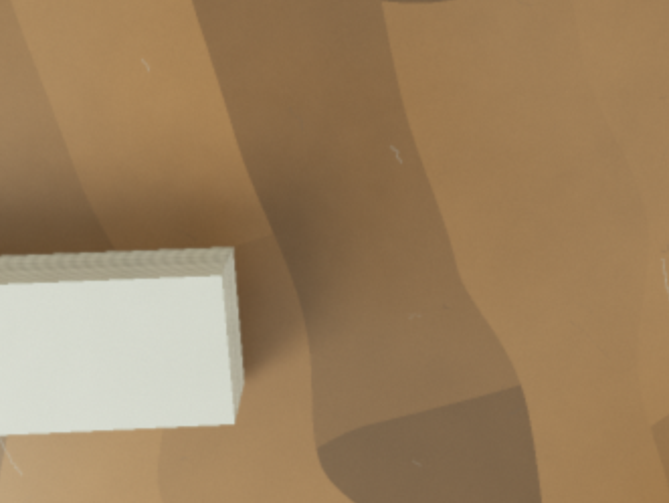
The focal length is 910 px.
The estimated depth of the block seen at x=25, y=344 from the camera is 201 mm.
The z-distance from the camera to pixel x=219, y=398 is 205 mm.
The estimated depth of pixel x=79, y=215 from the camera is 218 mm.
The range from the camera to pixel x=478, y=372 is 229 mm.
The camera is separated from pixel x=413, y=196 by 217 mm.
